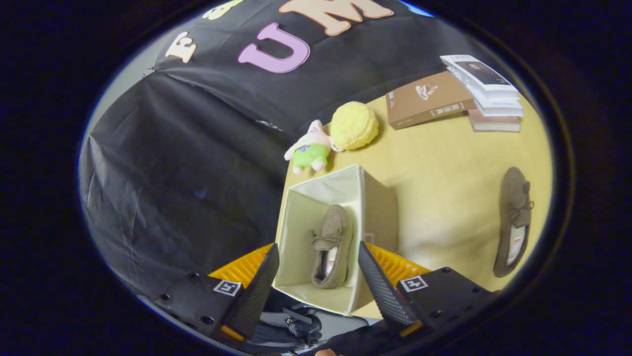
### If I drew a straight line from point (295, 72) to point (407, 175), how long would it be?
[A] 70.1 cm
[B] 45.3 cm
[A]

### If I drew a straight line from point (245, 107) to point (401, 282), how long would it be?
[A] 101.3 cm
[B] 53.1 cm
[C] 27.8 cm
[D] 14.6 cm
[A]

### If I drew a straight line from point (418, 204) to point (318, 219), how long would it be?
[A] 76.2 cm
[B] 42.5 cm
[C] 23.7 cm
[C]

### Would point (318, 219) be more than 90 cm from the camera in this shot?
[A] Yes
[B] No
[B]

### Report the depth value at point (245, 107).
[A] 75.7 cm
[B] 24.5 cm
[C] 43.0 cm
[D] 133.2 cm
[A]

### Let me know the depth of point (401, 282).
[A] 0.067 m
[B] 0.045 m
[A]

